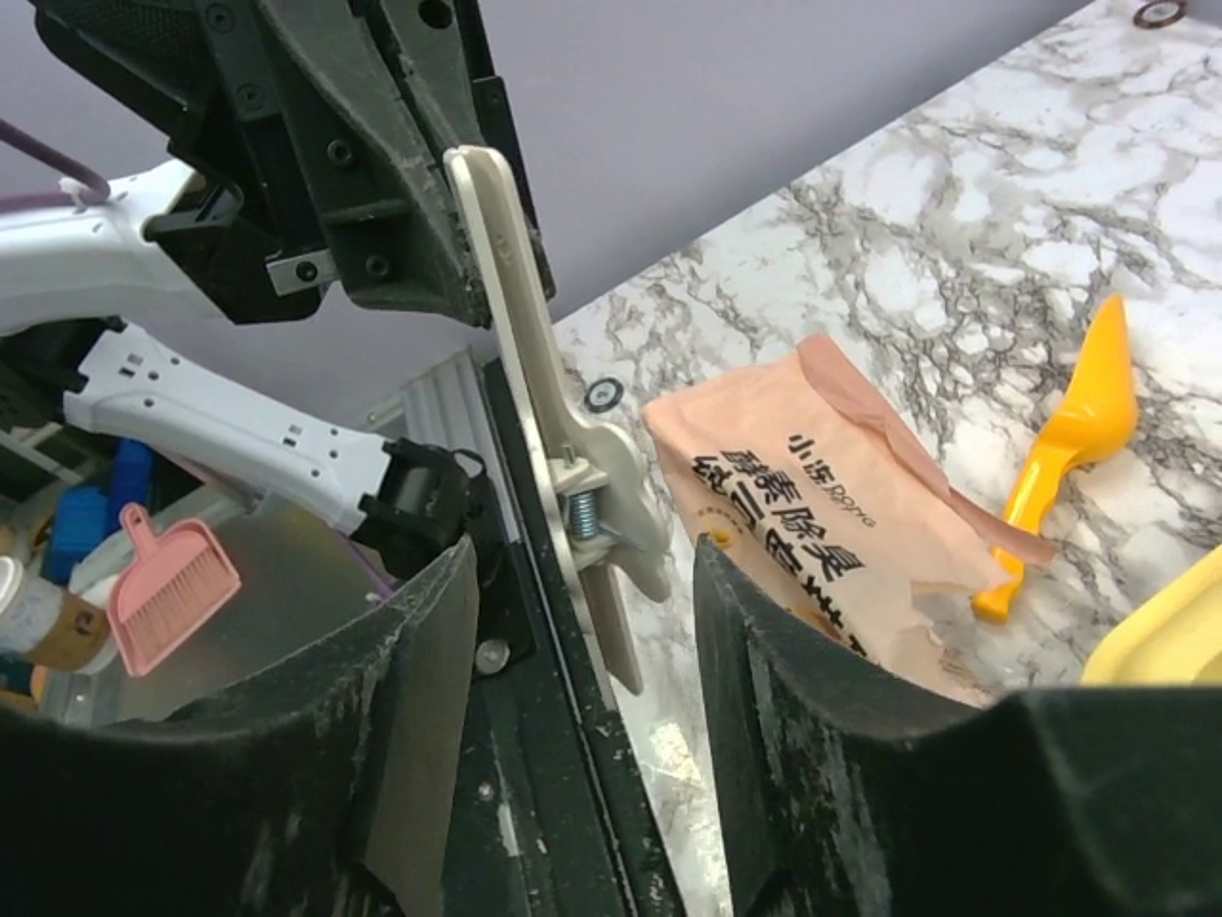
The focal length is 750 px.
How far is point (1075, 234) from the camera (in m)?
0.586
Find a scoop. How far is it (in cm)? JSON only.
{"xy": [1093, 425], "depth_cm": 44.7}
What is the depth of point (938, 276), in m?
0.621
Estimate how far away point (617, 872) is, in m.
0.472
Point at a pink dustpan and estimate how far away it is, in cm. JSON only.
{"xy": [180, 581], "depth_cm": 79.8}
